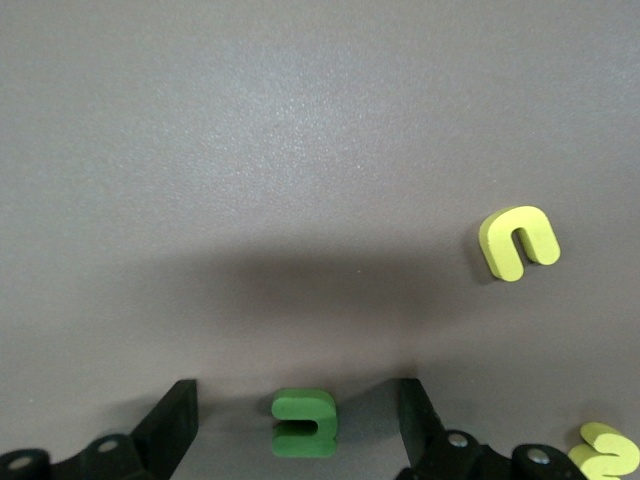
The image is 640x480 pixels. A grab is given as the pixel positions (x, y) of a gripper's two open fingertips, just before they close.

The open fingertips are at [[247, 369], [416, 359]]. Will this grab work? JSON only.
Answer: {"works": false, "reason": "misses"}

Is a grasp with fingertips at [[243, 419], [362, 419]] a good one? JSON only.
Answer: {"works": true}

